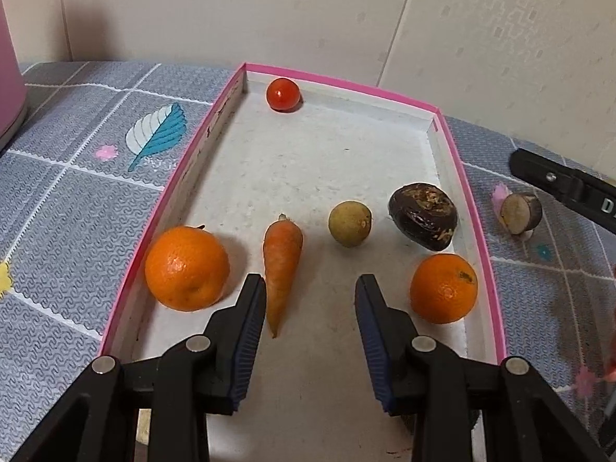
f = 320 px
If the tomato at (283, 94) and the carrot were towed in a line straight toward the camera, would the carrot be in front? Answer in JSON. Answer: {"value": "yes"}
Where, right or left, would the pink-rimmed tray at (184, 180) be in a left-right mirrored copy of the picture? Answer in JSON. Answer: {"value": "right"}
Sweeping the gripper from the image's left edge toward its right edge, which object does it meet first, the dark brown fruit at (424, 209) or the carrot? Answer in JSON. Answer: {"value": "the carrot"}
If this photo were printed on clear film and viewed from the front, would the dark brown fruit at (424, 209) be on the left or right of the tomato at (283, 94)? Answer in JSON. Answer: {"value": "right"}
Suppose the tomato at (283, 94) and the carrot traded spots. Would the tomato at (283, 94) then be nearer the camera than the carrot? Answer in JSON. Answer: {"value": "yes"}
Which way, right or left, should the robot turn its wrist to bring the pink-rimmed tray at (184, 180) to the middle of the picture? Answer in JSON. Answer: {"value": "left"}
